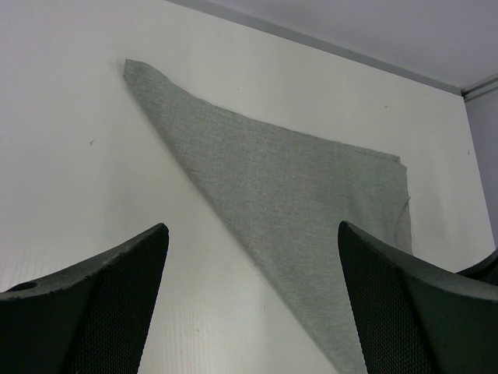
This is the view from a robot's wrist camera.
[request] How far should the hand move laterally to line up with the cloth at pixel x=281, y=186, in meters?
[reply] For the fingers to line up with the cloth at pixel x=281, y=186, the hand should shift 0.040 meters right.
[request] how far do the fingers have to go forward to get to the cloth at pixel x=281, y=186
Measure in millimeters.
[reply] The remaining forward travel before the fingers are even with the cloth at pixel x=281, y=186 is 188 millimeters.
